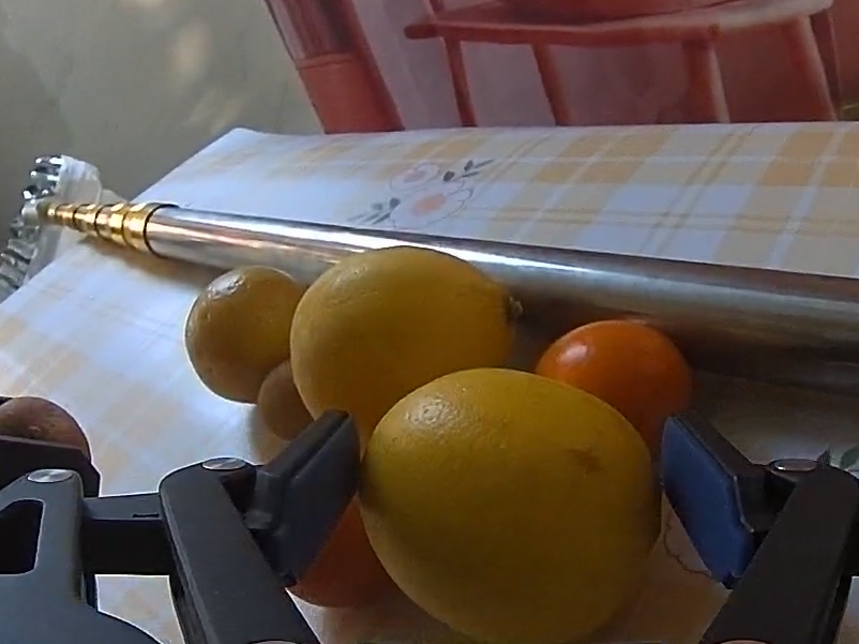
Find the true width of the lemon at (509, 503). [cm] No need to be exact. Answer in JSON. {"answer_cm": 5}
Range to the lemon at (509, 503)? [cm] No need to be exact. Answer in JSON. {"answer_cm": 12}
